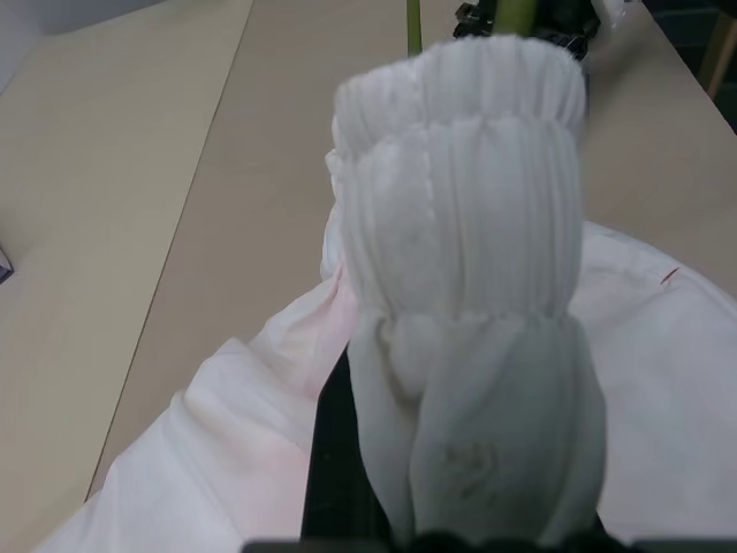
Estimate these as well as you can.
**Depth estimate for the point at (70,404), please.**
From the viewpoint of this photo, the point at (70,404) is 11.6 in away.

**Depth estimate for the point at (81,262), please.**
From the viewpoint of this photo, the point at (81,262) is 14.9 in away.

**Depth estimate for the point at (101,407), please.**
From the viewpoint of this photo, the point at (101,407) is 11.2 in away.

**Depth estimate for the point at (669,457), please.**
From the viewpoint of this photo, the point at (669,457) is 7.1 in away.

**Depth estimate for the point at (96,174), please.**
From the viewpoint of this photo, the point at (96,174) is 18.0 in away.

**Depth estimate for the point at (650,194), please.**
From the viewpoint of this photo, the point at (650,194) is 10.2 in away.

